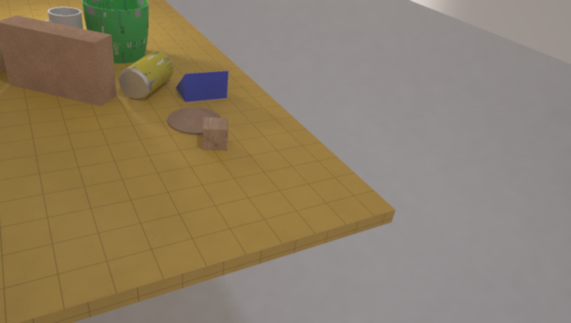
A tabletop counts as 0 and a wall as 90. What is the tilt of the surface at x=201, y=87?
about 90 deg
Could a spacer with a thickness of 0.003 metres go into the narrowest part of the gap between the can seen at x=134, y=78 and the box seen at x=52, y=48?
yes
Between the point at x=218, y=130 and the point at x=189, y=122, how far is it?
about 0.109 metres
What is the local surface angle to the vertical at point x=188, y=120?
about 90 deg
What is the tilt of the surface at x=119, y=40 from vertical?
about 6 deg
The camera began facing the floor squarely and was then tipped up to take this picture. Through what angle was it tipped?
about 58 deg
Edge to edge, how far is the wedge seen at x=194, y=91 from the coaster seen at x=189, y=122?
about 0.032 metres
